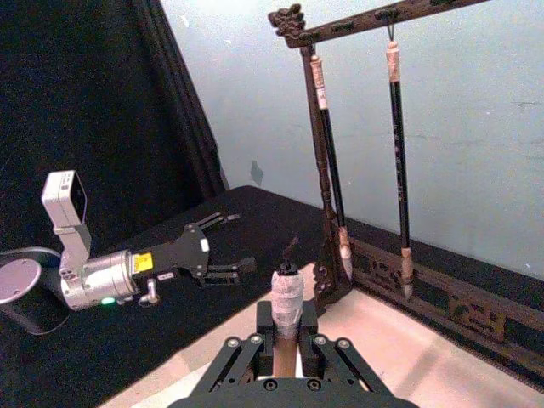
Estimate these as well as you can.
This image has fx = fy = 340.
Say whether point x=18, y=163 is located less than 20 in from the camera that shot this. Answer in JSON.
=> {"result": false}
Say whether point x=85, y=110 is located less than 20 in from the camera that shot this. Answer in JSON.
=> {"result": false}
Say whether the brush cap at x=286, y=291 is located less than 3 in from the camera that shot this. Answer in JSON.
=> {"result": false}
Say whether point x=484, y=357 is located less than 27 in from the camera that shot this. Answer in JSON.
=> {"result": true}
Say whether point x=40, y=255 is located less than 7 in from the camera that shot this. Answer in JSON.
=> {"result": false}
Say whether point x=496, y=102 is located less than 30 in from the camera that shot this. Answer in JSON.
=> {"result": true}
